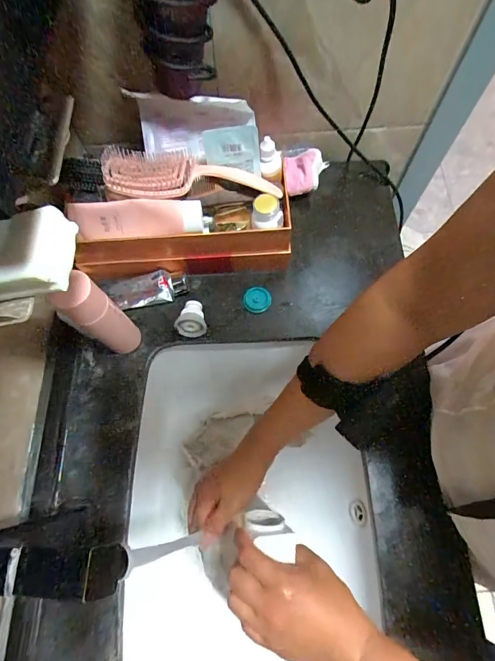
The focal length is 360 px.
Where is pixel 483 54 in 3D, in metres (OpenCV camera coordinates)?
(0.320, -0.375, 0.486)

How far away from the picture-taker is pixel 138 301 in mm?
552

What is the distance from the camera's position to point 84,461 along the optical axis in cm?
47.8

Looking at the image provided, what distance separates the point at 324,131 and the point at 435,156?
206 mm

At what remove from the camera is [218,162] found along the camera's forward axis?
473mm

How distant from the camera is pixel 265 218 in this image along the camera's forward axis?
0.485m

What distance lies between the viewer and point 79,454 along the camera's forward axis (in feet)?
1.570

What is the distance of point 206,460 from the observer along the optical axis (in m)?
0.600

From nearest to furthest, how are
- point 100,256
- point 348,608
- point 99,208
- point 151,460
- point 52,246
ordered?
point 52,246, point 348,608, point 99,208, point 100,256, point 151,460

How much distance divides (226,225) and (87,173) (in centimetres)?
20.2

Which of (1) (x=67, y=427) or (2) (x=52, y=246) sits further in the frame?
(1) (x=67, y=427)

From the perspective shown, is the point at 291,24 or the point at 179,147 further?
the point at 179,147

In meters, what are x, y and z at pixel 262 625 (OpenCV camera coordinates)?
(0.013, 0.263, 0.337)

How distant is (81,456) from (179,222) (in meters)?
0.333

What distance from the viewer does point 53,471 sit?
455 millimetres

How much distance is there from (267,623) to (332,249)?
0.508 m

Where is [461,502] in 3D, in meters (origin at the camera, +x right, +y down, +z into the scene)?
(0.199, 0.159, 0.348)

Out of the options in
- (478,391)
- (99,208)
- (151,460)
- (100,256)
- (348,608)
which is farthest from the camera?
(151,460)

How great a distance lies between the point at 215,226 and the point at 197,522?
39.2 centimetres

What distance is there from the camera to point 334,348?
397 millimetres

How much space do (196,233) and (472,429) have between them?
15.15 inches

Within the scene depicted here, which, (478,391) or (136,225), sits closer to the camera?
(478,391)

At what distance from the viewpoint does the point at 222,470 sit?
0.441 meters
